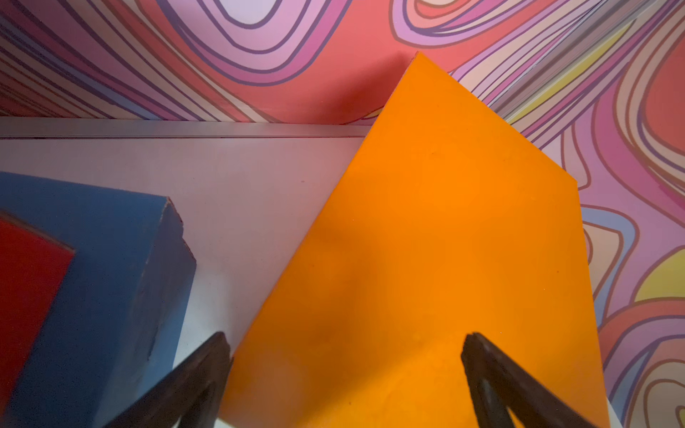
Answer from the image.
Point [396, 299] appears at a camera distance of 15.1 centimetres.
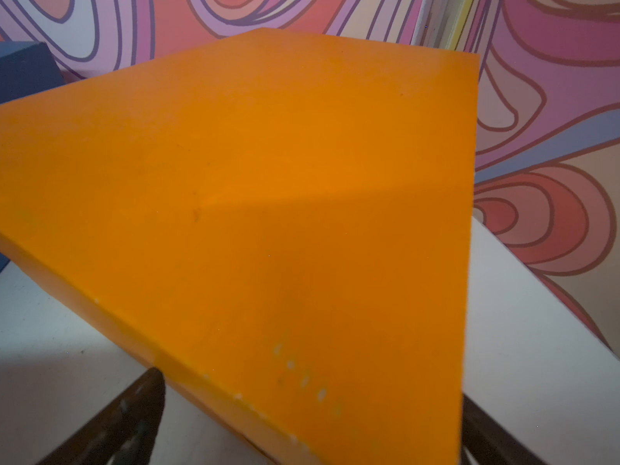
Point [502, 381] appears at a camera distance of 17.4 centimetres.
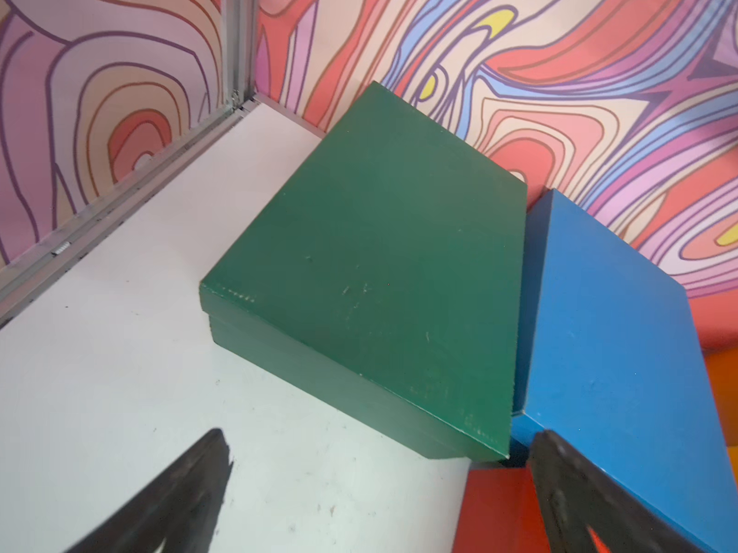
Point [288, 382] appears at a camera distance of 30.8 centimetres.
